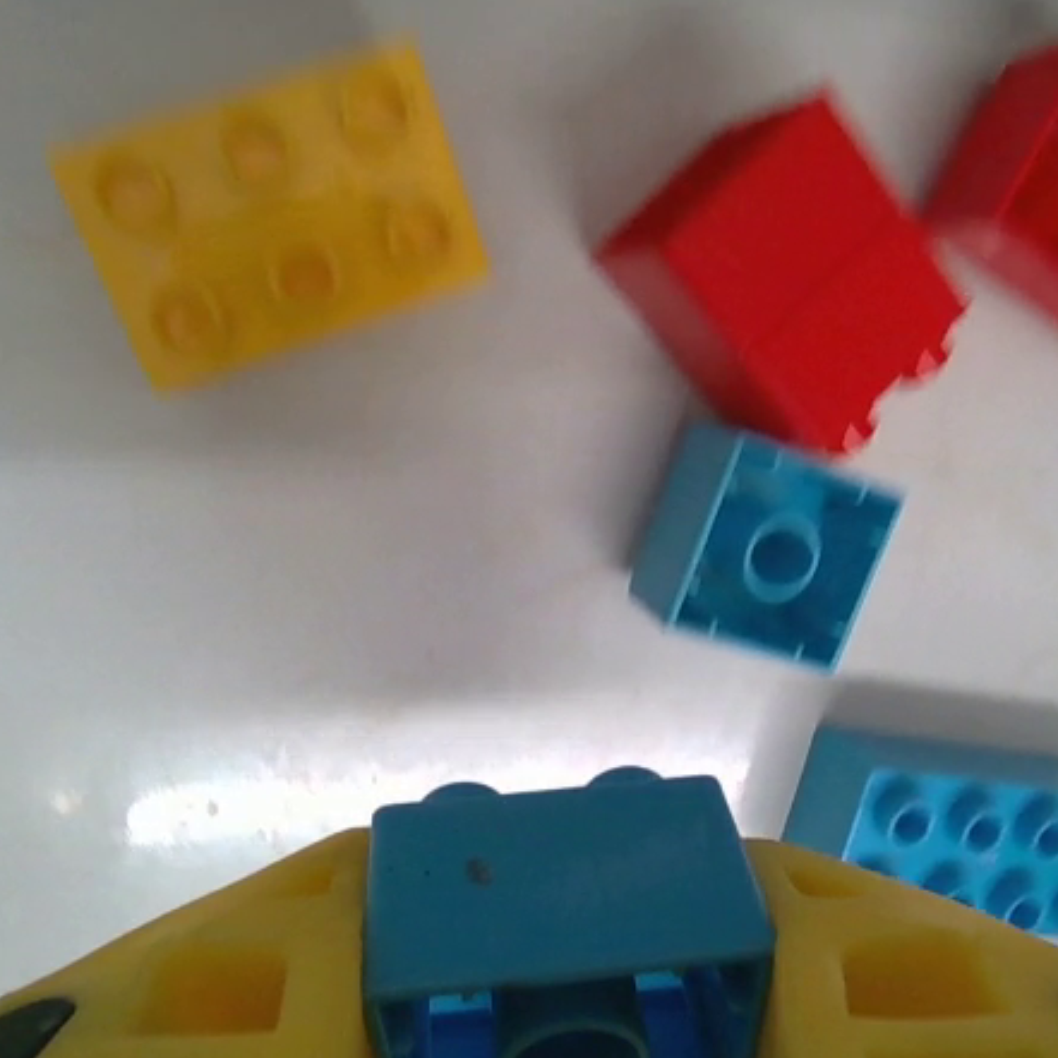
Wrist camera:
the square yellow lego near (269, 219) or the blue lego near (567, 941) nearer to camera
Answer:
blue lego
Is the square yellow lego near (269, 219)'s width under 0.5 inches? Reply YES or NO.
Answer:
NO
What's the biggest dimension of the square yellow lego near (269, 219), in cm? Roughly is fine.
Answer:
5
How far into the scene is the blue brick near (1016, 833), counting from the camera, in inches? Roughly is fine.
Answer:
7
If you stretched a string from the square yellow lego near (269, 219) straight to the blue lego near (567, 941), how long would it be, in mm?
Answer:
95
